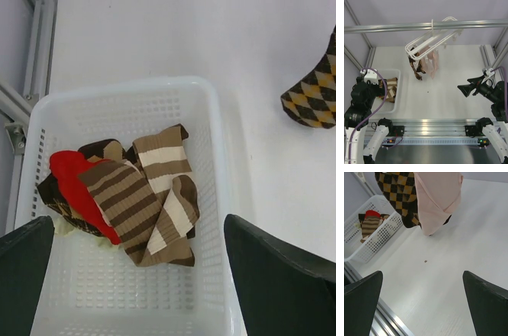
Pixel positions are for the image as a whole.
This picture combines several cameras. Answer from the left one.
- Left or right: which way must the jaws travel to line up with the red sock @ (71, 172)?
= left
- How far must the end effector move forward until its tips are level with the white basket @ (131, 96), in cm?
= 28.3
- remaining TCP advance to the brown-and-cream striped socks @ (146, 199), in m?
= 0.162
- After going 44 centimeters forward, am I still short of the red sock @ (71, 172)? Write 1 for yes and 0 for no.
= 0
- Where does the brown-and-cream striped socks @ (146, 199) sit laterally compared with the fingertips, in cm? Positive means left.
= -1.3
